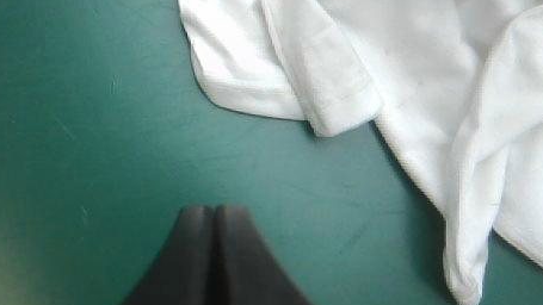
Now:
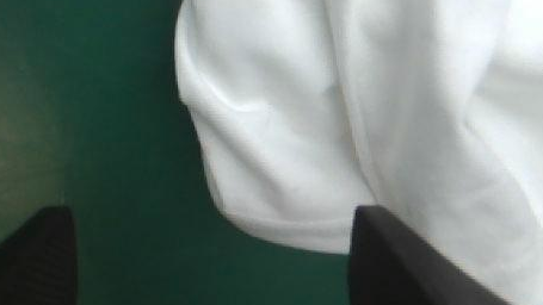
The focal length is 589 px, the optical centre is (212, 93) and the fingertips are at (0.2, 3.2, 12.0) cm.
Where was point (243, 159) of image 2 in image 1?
[212, 42]
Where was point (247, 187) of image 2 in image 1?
[215, 59]
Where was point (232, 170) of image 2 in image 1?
[206, 51]
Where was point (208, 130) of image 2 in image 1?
[193, 30]
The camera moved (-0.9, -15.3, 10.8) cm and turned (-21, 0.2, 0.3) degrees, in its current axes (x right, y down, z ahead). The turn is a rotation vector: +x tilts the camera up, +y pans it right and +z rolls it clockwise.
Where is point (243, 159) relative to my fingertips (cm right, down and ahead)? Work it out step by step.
Match in image 1: (212, 42)
Lens distortion: small
Corrected for the turn = (212, 42) rotated by (21, -0.2, -0.3) degrees = (209, -194)
Parallax in y = -194 - 159 = -353 px
Pixels from centre = -194 - 93 = -287 px
Depth = (focal length * move down - pixels from centre * move ahead) / parallax = (589 * (-15.3) - (-287) * 10.8) / (-353) = (-9011.7 - (-3099.6)) / (-353) = -5912.1 / (-353) = 16.7 cm
Right of the camera = (x - centre x) * depth / focal length = (243 - 212) * 16.7 / 589 = 0.9 cm
Down from the camera = (y - centre y) * depth / focal length = (159 - 93) * 16.7 / 589 = 1.9 cm
From the fingertips = (right, down, depth) - fingertips = (0.9, 1.9, 16.7) - (0.2, 3.2, 12.0) = (0.7, -1.3, 4.7) cm
Between the fingers? no
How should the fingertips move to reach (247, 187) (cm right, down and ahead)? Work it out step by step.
Match in image 1: (215, 59)
Lens distortion: small
Corrected for the turn = (215, 59) rotated by (21, -0.2, -0.3) degrees = (212, -173)
Parallax in y = -173 - 187 = -360 px
Pixels from centre = -173 - 93 = -266 px
Depth = (focal length * move down - pixels from centre * move ahead) / parallax = (589 * (-15.3) - (-266) * 10.8) / (-360) = (-9011.7 - (-2872.8)) / (-360) = -6138.9 / (-360) = 17.1 cm
Right of the camera = (x - centre x) * depth / focal length = (247 - 212) * 17.1 / 589 = 1.0 cm
Down from the camera = (y - centre y) * depth / focal length = (187 - 93) * 17.1 / 589 = 2.7 cm
From the fingertips = (right, down, depth) - fingertips = (1.0, 2.7, 17.1) - (0.2, 3.2, 12.0) = (0.8, -0.5, 5.1) cm
Between the fingers? no
